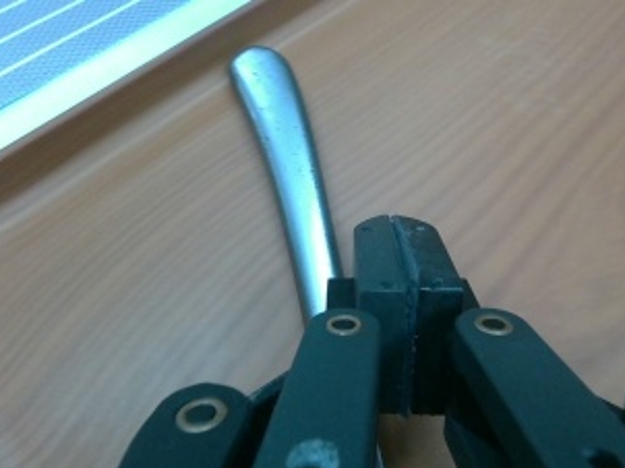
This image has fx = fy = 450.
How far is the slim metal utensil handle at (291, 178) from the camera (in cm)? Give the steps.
Physical size ≈ 1.2 cm
Opposite edges: (275, 184), (320, 170)
Size in pixels = √((320 − 275)² + (184 − 170)²) = 47 px
Distance = focal length × physical size / size in pixels = 450 × 1.2 / 47 = 11.5 cm
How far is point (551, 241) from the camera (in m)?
0.121
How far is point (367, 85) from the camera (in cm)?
14.0
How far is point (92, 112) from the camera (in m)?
0.121
